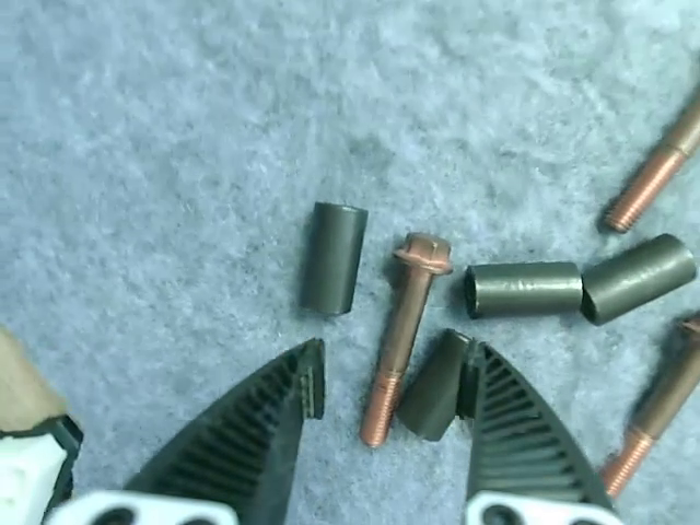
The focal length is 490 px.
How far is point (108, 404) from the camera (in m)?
0.17
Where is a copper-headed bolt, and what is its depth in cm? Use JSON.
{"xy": [423, 252], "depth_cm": 15.4}
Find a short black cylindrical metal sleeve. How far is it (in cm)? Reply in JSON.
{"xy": [657, 267], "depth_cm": 15.5}
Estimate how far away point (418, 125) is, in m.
0.16
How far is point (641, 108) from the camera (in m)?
0.16
